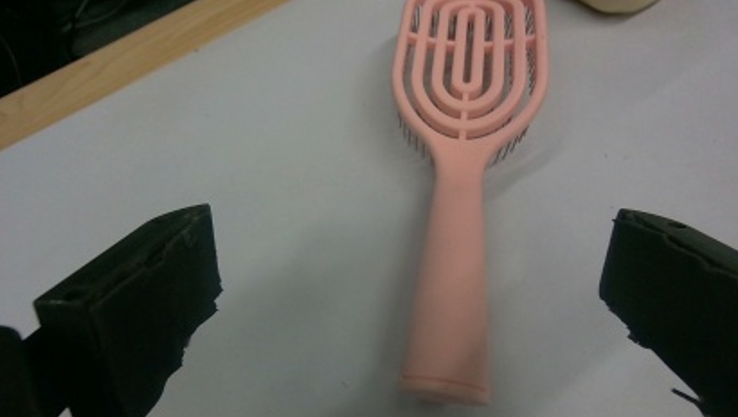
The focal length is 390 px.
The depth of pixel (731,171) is 0.176 metres.
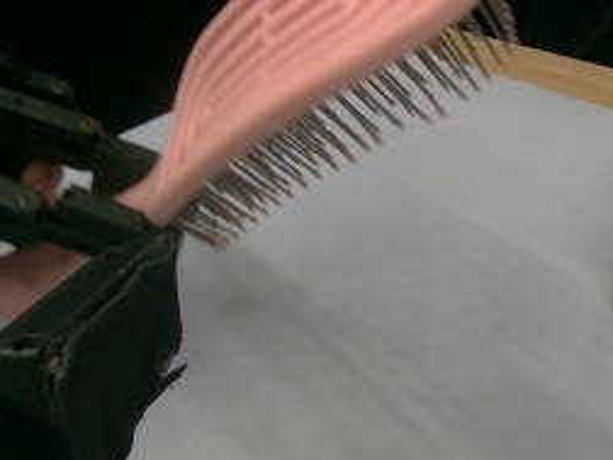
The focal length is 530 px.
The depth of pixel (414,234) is 0.316 metres.
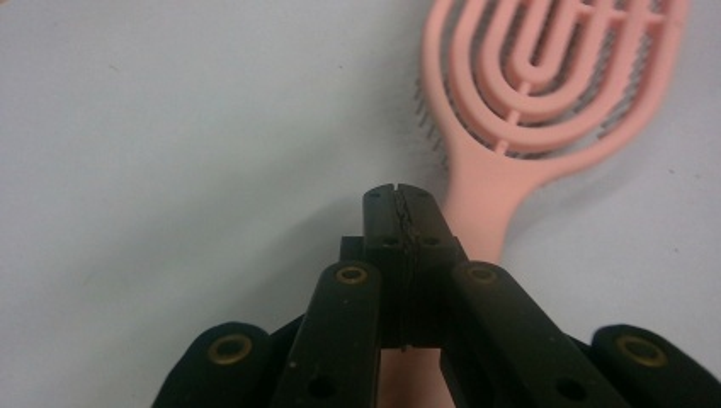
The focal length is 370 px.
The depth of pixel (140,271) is 0.135 metres.
